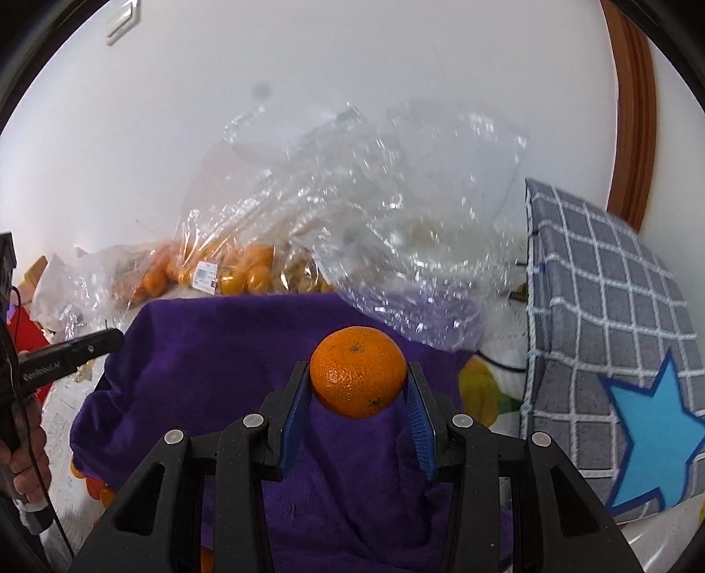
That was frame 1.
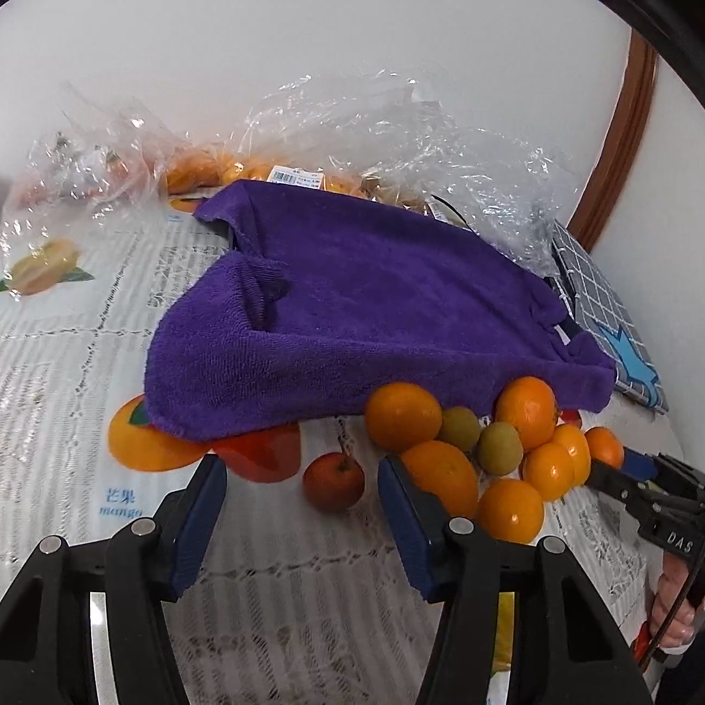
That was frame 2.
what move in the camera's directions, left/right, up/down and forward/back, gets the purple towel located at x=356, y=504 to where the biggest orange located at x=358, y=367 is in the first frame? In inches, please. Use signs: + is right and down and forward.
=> (0.0, -3.8, -1.0)
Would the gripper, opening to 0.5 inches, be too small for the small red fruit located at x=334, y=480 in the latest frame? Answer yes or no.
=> Yes
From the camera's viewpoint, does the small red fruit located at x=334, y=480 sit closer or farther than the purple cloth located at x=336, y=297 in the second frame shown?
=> closer
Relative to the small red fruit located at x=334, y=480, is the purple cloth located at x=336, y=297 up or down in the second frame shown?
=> up
